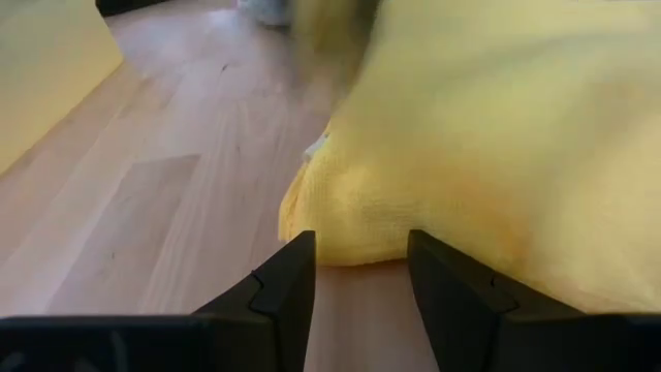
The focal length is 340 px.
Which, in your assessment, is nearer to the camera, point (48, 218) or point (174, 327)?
point (174, 327)

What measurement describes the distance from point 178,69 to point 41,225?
0.493 ft

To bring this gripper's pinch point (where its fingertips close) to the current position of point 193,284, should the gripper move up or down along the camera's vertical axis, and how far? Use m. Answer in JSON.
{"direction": "down", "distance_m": 0.020}

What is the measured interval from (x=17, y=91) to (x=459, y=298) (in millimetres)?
316

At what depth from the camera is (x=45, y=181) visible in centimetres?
21.5

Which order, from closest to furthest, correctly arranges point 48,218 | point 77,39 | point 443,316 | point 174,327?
point 174,327 < point 443,316 < point 48,218 < point 77,39

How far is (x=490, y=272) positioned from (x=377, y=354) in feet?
0.16

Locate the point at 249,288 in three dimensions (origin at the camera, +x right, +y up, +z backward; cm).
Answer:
(-1.7, -2.0, -6.7)

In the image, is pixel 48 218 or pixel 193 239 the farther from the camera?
pixel 48 218

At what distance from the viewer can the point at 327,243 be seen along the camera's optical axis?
12.8 cm

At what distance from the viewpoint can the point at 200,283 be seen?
0.448 ft

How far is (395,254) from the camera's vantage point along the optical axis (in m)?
0.12

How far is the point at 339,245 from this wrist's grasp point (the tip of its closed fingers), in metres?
0.02

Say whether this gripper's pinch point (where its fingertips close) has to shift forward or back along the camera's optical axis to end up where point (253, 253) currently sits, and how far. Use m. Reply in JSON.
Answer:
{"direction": "forward", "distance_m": 0.030}

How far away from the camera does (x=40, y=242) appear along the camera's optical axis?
17.7 centimetres

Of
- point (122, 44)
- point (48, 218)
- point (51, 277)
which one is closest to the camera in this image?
point (51, 277)

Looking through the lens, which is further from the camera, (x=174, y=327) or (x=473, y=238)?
(x=473, y=238)

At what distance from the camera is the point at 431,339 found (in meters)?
0.09

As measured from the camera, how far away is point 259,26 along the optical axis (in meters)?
0.29

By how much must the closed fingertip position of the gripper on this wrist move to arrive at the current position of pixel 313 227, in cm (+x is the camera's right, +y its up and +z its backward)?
(-1.8, 0.4, -2.1)

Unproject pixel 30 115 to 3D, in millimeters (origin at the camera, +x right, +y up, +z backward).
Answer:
(-225, 55, -245)

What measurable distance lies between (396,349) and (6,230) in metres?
0.23

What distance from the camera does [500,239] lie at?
0.11 metres

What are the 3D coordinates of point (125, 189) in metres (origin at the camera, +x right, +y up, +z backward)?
(-0.118, 0.000, -0.188)

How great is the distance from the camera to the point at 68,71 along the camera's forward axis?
0.877 feet

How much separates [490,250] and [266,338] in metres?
0.09

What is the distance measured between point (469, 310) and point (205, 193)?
0.458 feet
